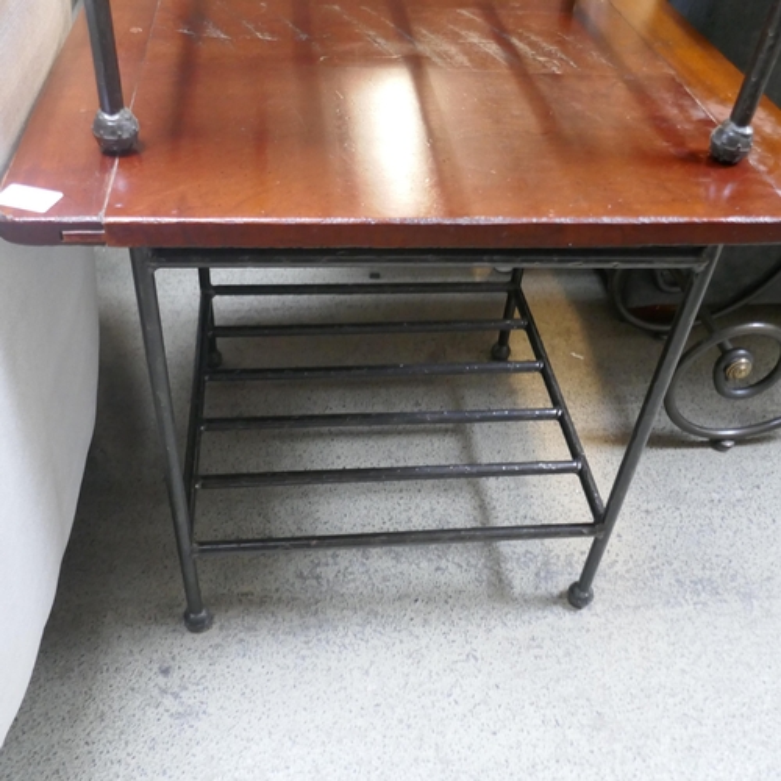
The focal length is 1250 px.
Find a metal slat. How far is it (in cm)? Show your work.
Position in the image: (400, 539)
Opposite edges: (194, 549), (600, 527)
Apparent size = √((600 - 194)² + (549 - 527)²) = 407 px
Actual size ≈ 45.2 cm
Distance = focal length · actual size / apparent size = 1250 · 45.2 / 407 = 138.8 cm
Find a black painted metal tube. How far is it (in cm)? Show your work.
Position in the image: (430, 256)
Opposite edges: (153, 261), (697, 256)
Apparent size = √((697 - 153)² + (261 - 256)²) = 544 px
Actual size ≈ 48.4 cm
Distance = focal length · actual size / apparent size = 1250 · 48.4 / 544 = 111.2 cm
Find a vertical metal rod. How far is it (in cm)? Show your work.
Position in the image: (167, 433)
Opposite edges: (139, 249), (199, 630)
Apparent size = √((199 - 139)² + (630 - 249)²) = 386 px
Actual size ≈ 37.0 cm
Distance = focal length · actual size / apparent size = 1250 · 37.0 / 386 = 119.8 cm
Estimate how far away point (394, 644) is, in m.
1.451
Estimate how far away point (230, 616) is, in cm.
146.9
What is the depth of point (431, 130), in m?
1.158
